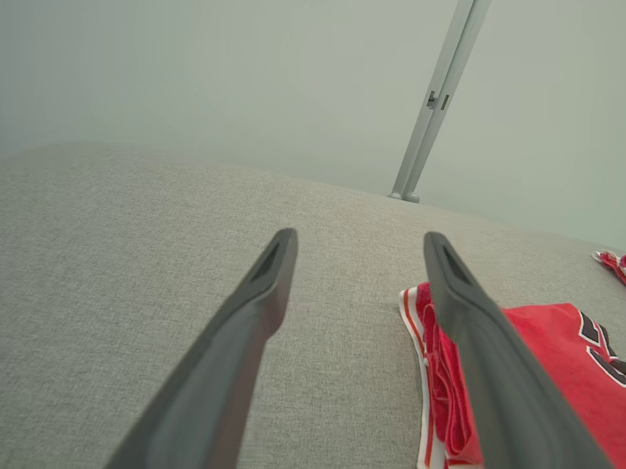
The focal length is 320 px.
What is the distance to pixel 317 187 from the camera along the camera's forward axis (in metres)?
0.448

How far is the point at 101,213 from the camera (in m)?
0.306

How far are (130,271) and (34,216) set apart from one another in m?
0.114

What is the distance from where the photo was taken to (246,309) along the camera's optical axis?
2.93 inches

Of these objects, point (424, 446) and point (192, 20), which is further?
point (192, 20)

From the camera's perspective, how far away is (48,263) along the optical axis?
0.822 ft

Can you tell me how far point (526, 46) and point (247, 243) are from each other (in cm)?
71.8

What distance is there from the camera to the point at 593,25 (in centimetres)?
57.2

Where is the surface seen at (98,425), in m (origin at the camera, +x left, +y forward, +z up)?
(0.111, 0.175, -0.099)

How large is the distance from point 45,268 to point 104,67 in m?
0.567

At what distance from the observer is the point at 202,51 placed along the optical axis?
0.620 metres

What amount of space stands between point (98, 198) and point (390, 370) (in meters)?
0.311

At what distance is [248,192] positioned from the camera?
0.387m

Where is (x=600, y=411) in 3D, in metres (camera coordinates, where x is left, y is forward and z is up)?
(-0.188, 0.184, -0.117)

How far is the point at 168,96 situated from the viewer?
667 mm

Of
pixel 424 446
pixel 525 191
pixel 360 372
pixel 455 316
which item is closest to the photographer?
pixel 455 316

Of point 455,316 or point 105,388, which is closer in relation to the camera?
point 455,316

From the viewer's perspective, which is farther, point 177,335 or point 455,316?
point 177,335

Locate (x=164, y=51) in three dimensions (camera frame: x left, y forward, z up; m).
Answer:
(0.283, 0.621, 0.353)

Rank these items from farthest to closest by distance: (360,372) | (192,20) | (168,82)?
(168,82)
(192,20)
(360,372)

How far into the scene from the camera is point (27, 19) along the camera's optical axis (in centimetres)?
59.3

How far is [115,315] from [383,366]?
0.605ft

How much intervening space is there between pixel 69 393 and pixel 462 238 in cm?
39.7
